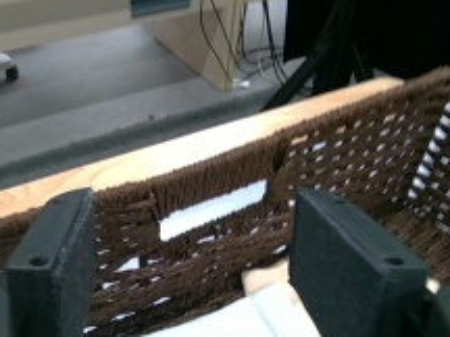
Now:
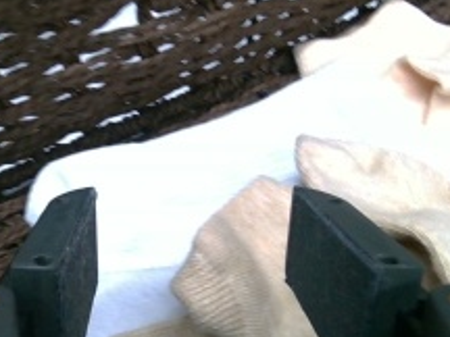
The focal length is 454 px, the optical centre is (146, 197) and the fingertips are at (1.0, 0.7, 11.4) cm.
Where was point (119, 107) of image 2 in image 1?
[123, 310]
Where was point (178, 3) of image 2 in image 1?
[164, 254]
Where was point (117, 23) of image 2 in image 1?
[127, 267]
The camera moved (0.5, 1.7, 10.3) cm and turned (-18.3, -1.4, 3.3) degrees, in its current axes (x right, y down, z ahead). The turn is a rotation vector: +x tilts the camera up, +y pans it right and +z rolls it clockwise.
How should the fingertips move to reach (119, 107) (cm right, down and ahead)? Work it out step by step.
Same point in image 1: (123, 310)
Lens distortion: small
Corrected for the turn = (123, 310) rotated by (18.3, 1.4, -3.3) degrees = (137, 164)
Parallax in y = 164 - 107 = 57 px
Pixels from centre = 164 - 197 = -33 px
Depth = (focal length * move down - pixels from centre * move ahead) / parallax = (454 * 1.7 - (-33) * 10.3) / 57 = (771.8 - (-339.9)) / 57 = 1111.7 / 57 = 19.5 cm
Right of the camera = (x - centre x) * depth / focal length = (119 - 146) * 19.5 / 454 = -1.2 cm
Down from the camera = (y - centre y) * depth / focal length = (107 - 197) * 19.5 / 454 = -3.9 cm
Offset = (right, down, depth) - fingertips = (-1.2, -3.9, 19.5) - (1.0, 0.7, 11.4) = (-2.2, -4.6, 8.1) cm
Would the fingertips close on that exact spot? no
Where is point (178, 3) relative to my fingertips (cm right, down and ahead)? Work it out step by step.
Same point in image 1: (164, 254)
Lens distortion: small
Corrected for the turn = (164, 254) rotated by (18.3, 1.4, -3.3) degrees = (175, 106)
Parallax in y = 106 - 3 = 103 px
Pixels from centre = 106 - 197 = -91 px
Depth = (focal length * move down - pixels from centre * move ahead) / parallax = (454 * 1.7 - (-91) * 10.3) / 103 = (771.8 - (-937.3)) / 103 = 1709.1 / 103 = 16.6 cm
Right of the camera = (x - centre x) * depth / focal length = (178 - 146) * 16.6 / 454 = 1.2 cm
Down from the camera = (y - centre y) * depth / focal length = (3 - 197) * 16.6 / 454 = -7.1 cm
Offset = (right, down, depth) - fingertips = (1.2, -7.1, 16.6) - (1.0, 0.7, 11.4) = (0.2, -7.8, 5.2) cm
Would the fingertips close on that exact spot? no
